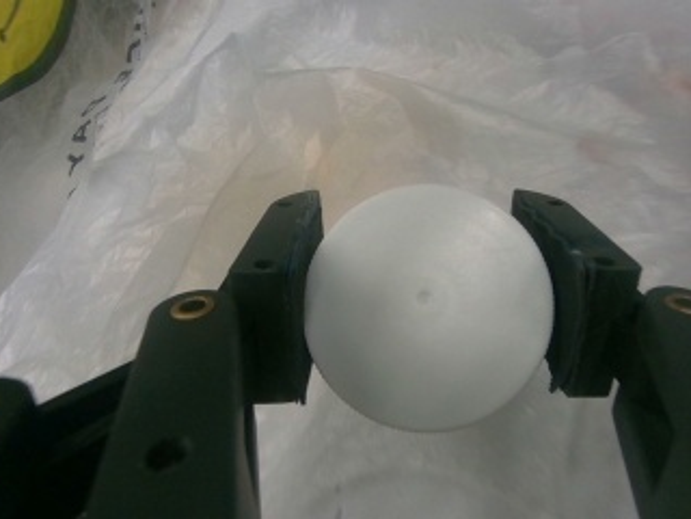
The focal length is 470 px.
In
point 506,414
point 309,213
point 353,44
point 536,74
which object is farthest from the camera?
point 353,44

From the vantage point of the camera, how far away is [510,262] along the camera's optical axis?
0.087 m

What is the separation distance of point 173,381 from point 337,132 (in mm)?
197

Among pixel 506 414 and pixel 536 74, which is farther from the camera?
pixel 536 74

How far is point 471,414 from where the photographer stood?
0.083m

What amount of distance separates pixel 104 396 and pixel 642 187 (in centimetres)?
17.0

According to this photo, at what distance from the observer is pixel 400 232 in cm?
9.4

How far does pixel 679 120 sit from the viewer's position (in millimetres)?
163

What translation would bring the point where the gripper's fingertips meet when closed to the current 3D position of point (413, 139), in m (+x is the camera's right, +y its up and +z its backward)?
(0.017, 0.051, -0.110)

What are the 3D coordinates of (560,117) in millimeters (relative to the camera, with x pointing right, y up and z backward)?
(90, 59, -187)

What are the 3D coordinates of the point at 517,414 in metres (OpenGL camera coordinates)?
(0.052, -0.047, -0.137)

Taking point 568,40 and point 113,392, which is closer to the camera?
point 113,392

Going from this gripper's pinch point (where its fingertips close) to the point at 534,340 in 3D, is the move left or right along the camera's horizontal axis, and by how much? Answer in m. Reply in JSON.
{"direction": "right", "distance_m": 0.019}

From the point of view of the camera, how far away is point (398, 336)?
0.287ft

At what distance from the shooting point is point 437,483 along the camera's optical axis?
138 mm

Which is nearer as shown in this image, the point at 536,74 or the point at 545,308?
the point at 545,308

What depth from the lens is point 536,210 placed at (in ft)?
0.339

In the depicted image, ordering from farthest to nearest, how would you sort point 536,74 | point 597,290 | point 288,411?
1. point 536,74
2. point 288,411
3. point 597,290

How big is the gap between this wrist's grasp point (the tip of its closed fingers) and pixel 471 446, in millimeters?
73

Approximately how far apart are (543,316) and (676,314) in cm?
2.2

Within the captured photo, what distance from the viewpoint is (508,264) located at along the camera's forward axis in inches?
3.44

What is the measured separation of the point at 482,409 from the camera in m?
0.083

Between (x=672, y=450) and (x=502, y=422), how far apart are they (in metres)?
0.085

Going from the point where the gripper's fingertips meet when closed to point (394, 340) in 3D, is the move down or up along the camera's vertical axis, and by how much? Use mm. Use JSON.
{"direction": "down", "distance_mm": 20}

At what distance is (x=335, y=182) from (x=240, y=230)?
0.163ft

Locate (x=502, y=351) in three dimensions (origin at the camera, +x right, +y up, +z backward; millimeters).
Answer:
(29, -17, -83)

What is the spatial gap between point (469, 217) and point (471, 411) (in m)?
0.038
